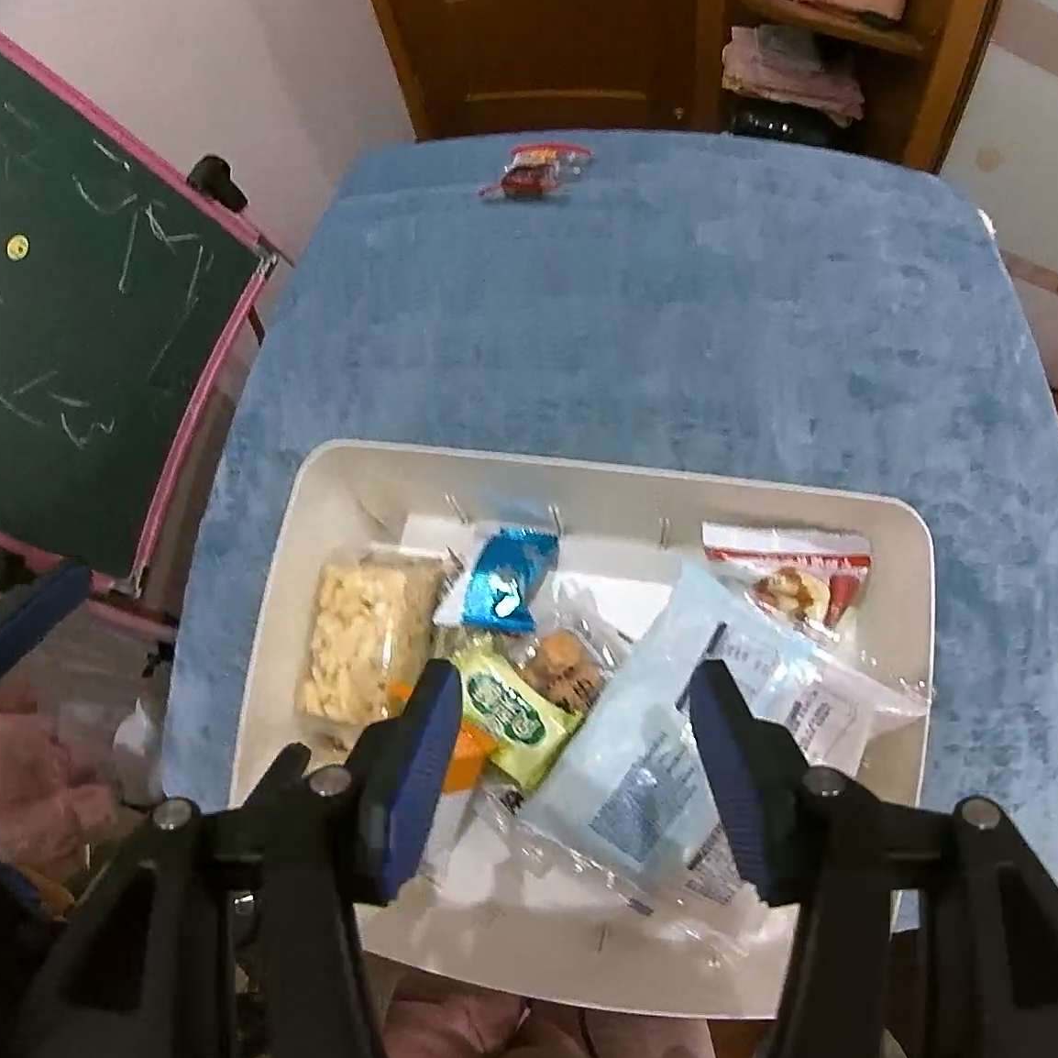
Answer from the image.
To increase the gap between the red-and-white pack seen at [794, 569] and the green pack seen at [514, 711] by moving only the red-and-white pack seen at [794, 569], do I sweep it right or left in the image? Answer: right
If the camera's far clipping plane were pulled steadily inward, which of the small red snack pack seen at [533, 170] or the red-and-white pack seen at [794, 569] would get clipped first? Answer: the small red snack pack
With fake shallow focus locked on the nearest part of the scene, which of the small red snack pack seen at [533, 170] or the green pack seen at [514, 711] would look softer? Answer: the small red snack pack
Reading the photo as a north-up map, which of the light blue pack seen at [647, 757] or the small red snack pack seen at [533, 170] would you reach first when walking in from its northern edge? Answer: the small red snack pack
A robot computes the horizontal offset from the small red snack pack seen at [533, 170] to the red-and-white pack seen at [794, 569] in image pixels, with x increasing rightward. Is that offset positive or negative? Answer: positive
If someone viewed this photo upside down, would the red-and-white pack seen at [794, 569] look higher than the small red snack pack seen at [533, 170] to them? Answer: yes
